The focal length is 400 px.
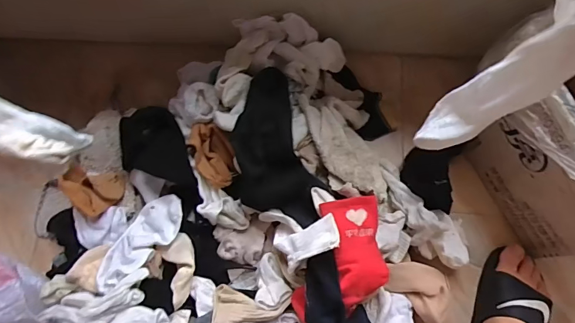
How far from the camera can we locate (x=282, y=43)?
661mm

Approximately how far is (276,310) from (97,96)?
0.495 metres

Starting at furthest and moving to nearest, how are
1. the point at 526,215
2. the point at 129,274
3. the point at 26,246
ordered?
the point at 26,246, the point at 526,215, the point at 129,274

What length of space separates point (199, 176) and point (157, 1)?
0.452 m

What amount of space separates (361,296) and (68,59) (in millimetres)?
633

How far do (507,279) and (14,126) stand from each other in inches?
25.14

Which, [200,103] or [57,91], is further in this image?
[57,91]

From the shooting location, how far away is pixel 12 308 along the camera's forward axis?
0.464 meters

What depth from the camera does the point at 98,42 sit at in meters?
0.749

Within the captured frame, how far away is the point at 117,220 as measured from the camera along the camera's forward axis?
602mm

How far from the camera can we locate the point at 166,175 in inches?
23.99

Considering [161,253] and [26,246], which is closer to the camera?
[161,253]

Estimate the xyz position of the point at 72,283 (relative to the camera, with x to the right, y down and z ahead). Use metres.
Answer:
(-0.291, 0.166, 0.542)

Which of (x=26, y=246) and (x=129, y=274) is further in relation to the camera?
(x=26, y=246)

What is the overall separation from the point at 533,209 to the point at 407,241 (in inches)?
7.19

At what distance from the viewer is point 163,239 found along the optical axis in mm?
579

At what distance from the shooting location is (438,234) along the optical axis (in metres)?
0.594

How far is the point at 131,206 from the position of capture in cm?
62.4

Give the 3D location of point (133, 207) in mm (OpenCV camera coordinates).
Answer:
(-241, 71, 628)

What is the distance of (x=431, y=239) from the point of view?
0.601 m

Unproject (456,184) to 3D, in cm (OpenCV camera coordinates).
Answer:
(29.1, 4.0, 68.8)

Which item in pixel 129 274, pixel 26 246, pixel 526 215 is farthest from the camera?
pixel 26 246

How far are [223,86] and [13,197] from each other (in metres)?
0.435
